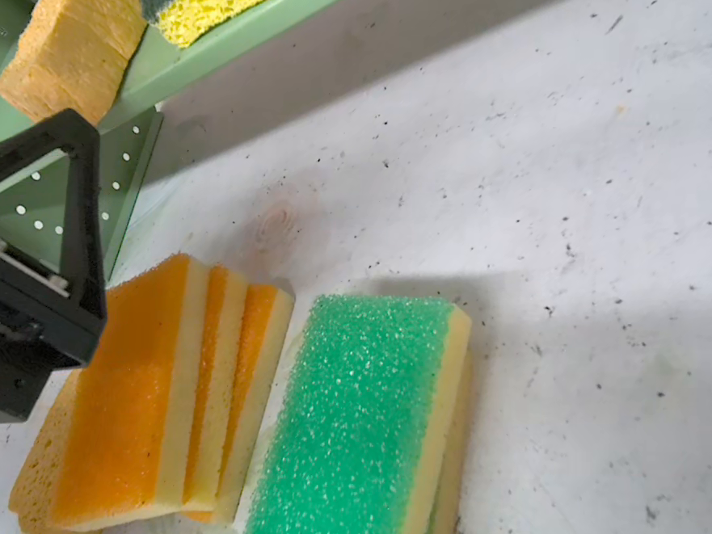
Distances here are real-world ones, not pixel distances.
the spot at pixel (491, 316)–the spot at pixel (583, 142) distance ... 8.7cm
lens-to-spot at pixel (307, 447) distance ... 21.2cm
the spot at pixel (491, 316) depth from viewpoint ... 23.8cm
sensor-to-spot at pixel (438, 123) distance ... 30.8cm
